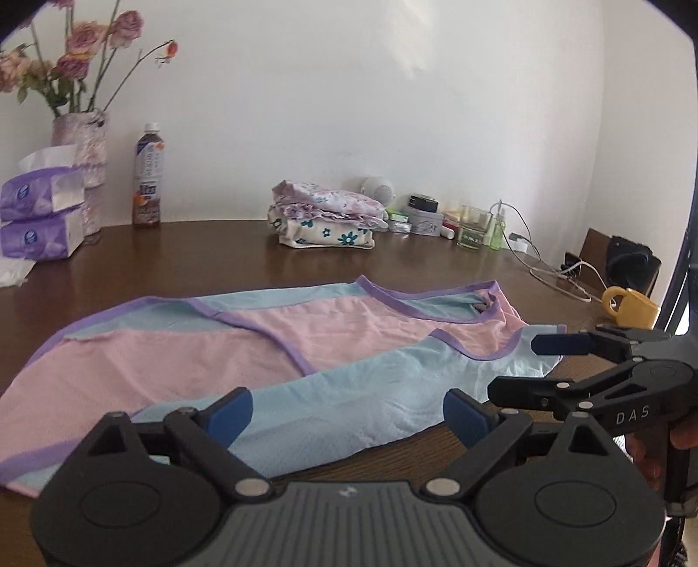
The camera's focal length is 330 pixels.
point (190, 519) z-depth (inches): 1.7
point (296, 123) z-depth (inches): 25.1
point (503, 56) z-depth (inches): 28.9
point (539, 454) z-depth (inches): 2.9
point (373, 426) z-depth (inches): 7.4
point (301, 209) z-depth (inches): 19.7
